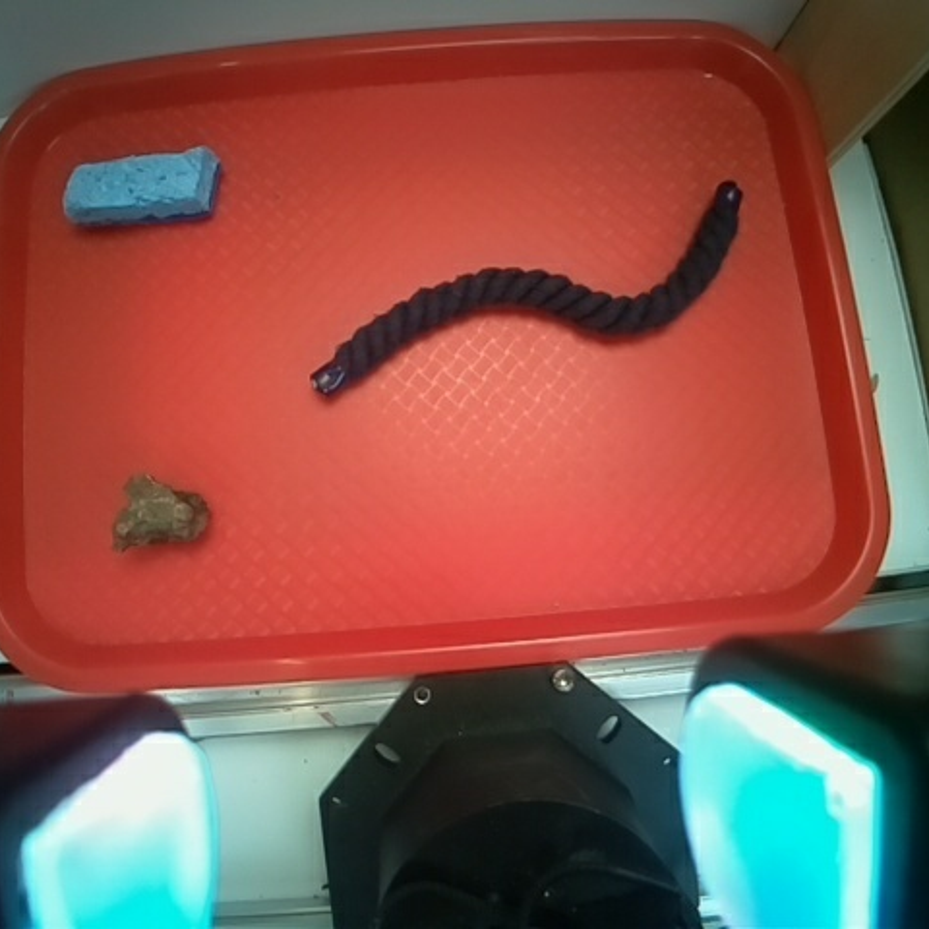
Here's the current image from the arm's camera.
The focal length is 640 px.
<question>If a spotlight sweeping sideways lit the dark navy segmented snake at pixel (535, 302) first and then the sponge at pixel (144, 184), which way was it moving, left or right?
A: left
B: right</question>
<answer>A</answer>
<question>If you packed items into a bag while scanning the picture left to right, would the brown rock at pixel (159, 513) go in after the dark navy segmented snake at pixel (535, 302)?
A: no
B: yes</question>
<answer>A</answer>
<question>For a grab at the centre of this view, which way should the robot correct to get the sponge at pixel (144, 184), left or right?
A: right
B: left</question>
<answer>B</answer>
